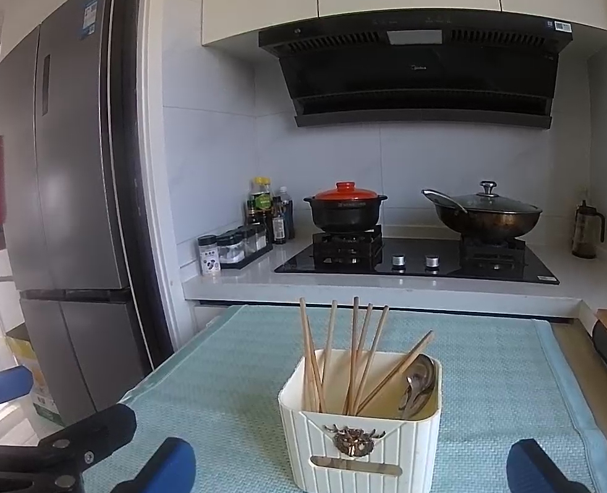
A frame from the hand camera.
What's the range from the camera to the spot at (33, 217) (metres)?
The depth of the spot at (33, 217) is 1.186 meters.

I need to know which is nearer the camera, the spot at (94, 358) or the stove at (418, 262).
Of the spot at (94, 358) and the stove at (418, 262), the camera is closer to the stove at (418, 262).

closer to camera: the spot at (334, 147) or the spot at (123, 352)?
Out of the spot at (334, 147) and the spot at (123, 352), closest to the camera is the spot at (123, 352).

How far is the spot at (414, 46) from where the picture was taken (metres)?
The z-distance from the camera to the spot at (414, 46) is 1.033 meters.

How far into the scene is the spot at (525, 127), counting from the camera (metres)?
As far as I can tell, the spot at (525, 127) is 1.139 meters from the camera.

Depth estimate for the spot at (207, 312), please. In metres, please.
From the lens, the spot at (207, 312) is about 1.049 meters away.

